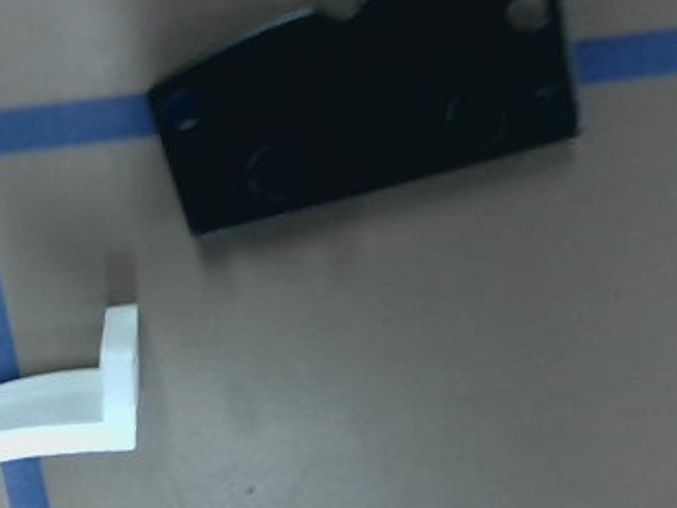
Input: Straight-line distance, the surface at x=670, y=185 to the surface at x=88, y=92? Tell me briefly.
Output: The estimated distance from the surface at x=88, y=92 to the surface at x=670, y=185 is 12.4cm.
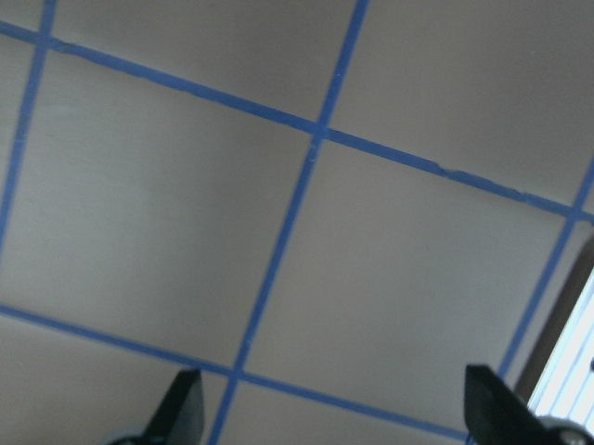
Input: Straight-line distance, the surface at x=310, y=307 to the surface at x=496, y=252? Tell me briefly.
Output: The estimated distance from the surface at x=496, y=252 to the surface at x=310, y=307 is 17.4cm.
